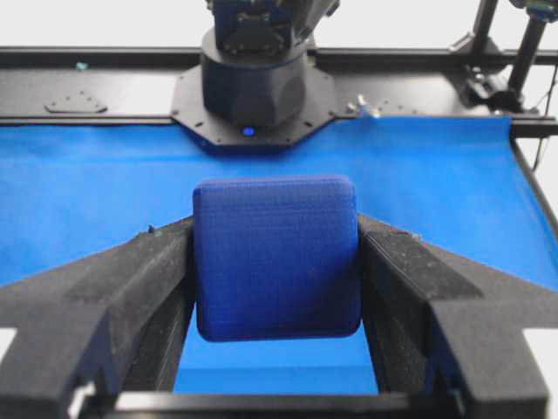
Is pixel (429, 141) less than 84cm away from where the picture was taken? Yep
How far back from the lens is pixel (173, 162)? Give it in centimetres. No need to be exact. About 64cm
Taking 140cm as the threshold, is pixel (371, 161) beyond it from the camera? Nope
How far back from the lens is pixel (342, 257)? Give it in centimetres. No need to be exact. About 14cm
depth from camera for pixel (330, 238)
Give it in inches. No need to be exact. About 6in
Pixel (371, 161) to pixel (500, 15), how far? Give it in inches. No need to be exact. About 18in
